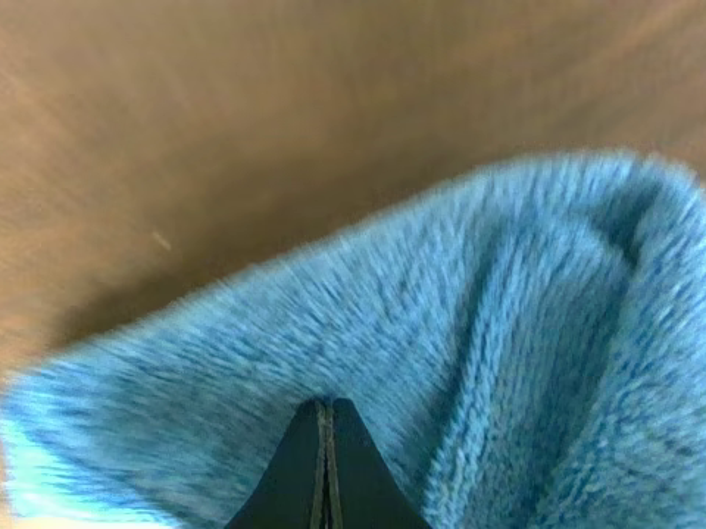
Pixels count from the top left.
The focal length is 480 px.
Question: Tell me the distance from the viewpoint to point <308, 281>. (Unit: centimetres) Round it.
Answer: 10

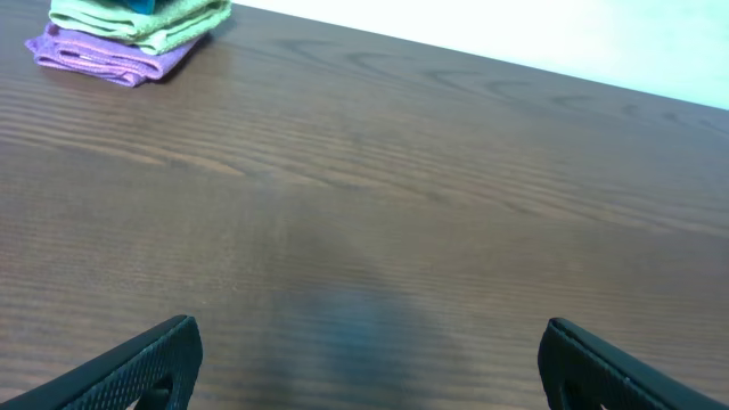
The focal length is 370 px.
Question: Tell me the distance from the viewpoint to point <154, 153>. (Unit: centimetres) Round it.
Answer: 30

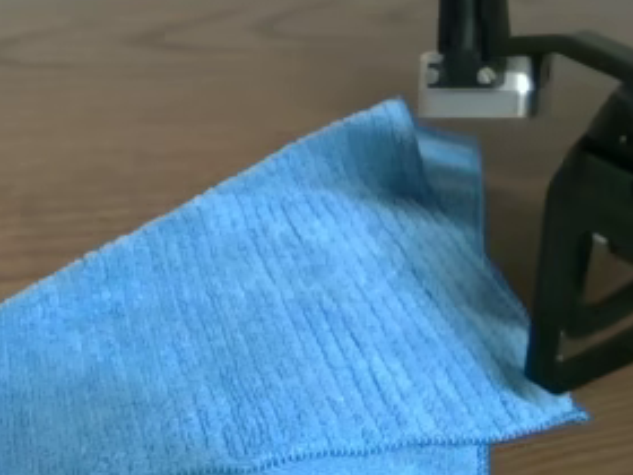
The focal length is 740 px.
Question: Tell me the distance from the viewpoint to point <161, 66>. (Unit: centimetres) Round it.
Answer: 49

